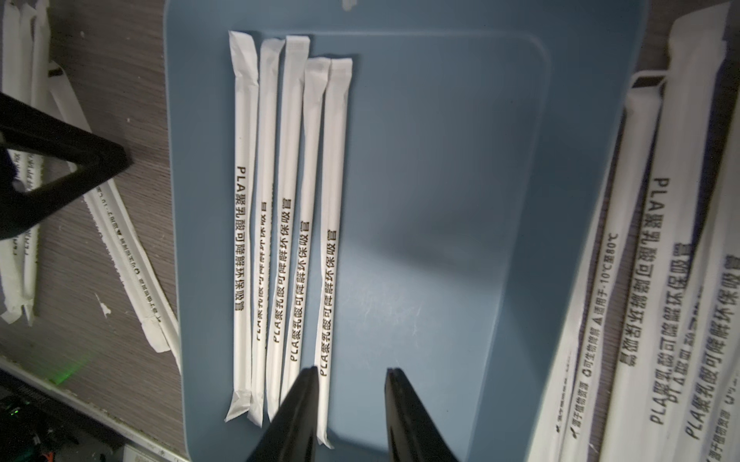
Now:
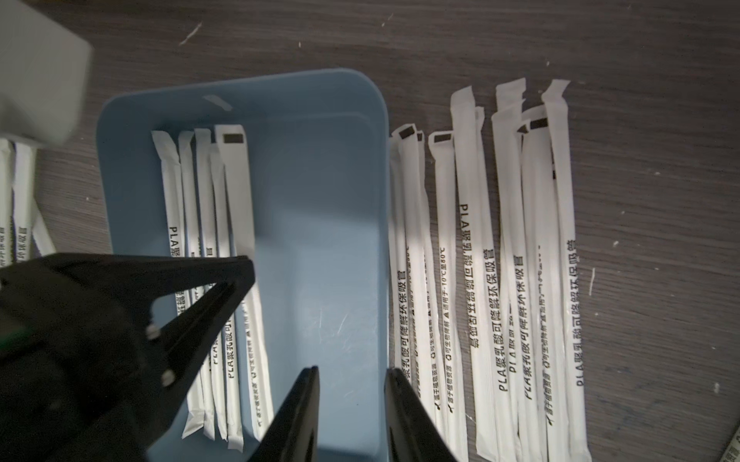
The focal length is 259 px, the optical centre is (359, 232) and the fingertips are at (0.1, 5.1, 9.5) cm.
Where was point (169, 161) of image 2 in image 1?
[246, 78]
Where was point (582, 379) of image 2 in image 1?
out of view
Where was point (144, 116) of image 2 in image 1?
[225, 12]
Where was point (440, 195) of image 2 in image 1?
[626, 163]
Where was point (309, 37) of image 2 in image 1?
out of view
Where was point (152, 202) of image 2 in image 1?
[220, 130]
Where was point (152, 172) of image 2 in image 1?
[224, 88]
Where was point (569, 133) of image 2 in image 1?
out of view
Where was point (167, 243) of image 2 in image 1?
[232, 187]
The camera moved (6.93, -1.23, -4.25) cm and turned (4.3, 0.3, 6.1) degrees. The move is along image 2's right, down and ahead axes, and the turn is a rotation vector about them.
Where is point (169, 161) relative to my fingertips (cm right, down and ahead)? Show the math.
Match in image 1: (246, 78)
Lens distortion: small
With the camera's turn undone = (246, 78) rotated by (-4.3, -0.3, -6.1) degrees = (235, 115)
Shift in x = 235 - 169 = 66 px
Pixels from centre = 235 - 359 = -124 px
Depth = (focal length × move right - pixels from centre × move ahead) / shift = (259 × 6.93 - (-124) × (-4.25)) / 66 = (1794.87 - 527) / 66 = 1267.87 / 66 = 19.2 cm
Right of the camera ≈ -14.1 cm
Down from the camera ≈ -4.9 cm
From the fingertips = (right, down, depth) - fingertips = (-14.1, -4.9, 19.2) - (0.1, 5.1, 9.5) = (-14.2, -10.0, 9.7) cm
If I closed now, would that point be between the fingertips? no
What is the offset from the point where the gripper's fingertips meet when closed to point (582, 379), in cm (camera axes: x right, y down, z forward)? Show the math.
Match in image 1: out of view, so can't triangulate
Depth ≈ 16.8 cm
Right of the camera ≈ 14.5 cm
Down from the camera ≈ 9.0 cm
From the fingertips = (right, down, depth) - fingertips = (14.5, 9.0, 16.8) - (0.1, 5.1, 9.5) = (14.4, 3.9, 7.3) cm
If I closed now, would that point be between the fingertips? no
